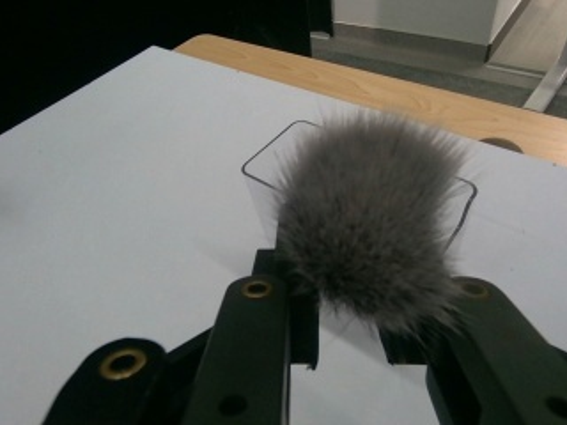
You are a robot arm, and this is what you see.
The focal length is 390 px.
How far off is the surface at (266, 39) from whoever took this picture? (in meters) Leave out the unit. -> 1.47
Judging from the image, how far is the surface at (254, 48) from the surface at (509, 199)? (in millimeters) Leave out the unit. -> 466
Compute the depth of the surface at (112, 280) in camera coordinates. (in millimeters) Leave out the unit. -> 334
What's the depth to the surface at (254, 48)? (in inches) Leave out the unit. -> 25
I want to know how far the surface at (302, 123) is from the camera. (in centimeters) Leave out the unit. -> 27
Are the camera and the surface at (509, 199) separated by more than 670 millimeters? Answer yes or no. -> No.
